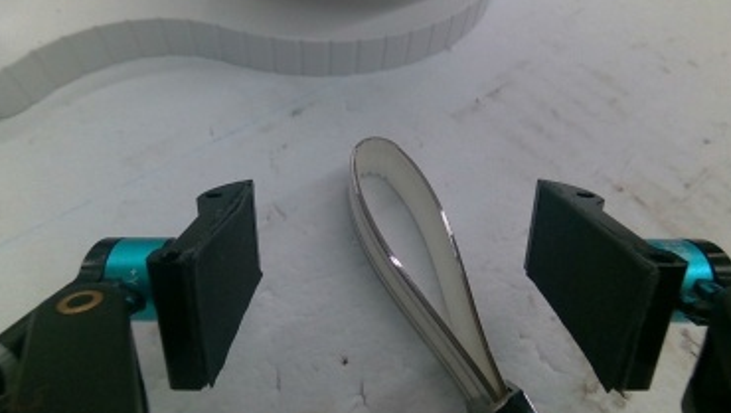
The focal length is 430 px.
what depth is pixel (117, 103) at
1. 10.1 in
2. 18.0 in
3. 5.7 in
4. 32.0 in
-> 3
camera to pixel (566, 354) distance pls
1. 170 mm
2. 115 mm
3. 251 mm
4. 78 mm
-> 2
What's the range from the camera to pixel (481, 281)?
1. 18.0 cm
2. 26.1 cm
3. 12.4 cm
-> 3
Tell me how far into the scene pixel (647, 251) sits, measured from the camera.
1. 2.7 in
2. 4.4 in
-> 1
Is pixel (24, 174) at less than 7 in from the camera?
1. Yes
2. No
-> 1
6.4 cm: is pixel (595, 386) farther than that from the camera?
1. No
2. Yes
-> 2
